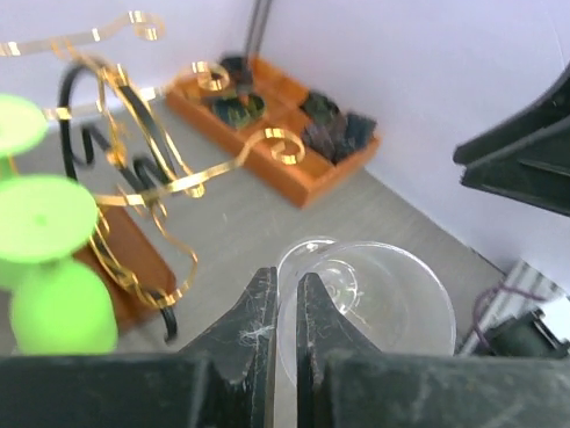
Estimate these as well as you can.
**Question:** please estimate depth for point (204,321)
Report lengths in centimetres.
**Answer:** About 58.9 cm from the camera.

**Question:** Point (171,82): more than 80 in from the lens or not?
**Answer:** No.

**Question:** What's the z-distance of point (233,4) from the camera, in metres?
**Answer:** That's 0.933 m.

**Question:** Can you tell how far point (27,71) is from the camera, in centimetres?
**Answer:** About 69.0 cm.

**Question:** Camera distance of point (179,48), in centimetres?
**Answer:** Its depth is about 89.5 cm.

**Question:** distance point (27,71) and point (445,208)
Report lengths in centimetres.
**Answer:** approx 77.0 cm

